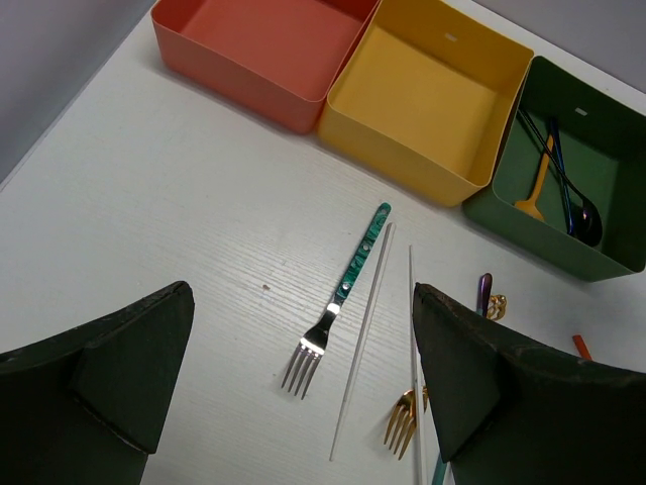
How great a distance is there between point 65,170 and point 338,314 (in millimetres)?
292

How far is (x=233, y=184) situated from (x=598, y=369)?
36.3 cm

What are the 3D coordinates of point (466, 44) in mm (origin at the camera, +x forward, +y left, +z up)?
(470, -181, 241)

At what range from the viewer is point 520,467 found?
2.85 inches

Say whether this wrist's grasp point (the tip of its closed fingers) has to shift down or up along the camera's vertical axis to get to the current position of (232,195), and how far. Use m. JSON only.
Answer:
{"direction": "up", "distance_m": 0.067}

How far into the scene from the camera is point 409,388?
1.224 feet

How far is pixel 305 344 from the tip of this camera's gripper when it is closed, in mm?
226

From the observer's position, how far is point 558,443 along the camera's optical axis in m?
0.060

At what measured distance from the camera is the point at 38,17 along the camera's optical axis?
1.194ft

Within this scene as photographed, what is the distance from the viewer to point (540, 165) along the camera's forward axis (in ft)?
1.579

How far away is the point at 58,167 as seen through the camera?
14.49 inches

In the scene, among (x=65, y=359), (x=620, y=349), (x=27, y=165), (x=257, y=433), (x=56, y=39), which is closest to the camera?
(x=65, y=359)

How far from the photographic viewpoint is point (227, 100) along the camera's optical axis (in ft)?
1.386

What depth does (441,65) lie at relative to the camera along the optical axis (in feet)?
1.638

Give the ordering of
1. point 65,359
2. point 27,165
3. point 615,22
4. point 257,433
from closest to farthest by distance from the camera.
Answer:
point 65,359
point 257,433
point 27,165
point 615,22

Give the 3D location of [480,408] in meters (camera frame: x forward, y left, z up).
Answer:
(0.087, -0.037, -0.036)

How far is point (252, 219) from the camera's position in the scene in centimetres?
39.0

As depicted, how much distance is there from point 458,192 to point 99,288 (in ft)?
1.159

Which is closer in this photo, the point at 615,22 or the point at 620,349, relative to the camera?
the point at 620,349

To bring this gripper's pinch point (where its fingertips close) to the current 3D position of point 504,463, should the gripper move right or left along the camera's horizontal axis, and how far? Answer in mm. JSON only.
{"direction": "right", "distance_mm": 42}

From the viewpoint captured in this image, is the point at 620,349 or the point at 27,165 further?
the point at 620,349

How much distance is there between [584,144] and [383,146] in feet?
1.011

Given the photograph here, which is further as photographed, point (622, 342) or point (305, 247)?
point (622, 342)

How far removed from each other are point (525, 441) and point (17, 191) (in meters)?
0.428

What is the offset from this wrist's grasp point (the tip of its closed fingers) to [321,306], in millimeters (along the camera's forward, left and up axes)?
(229, -11, -41)

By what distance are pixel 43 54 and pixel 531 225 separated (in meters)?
0.512

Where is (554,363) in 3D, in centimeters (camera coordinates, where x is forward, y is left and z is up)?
(7.4, -4.5, -2.2)
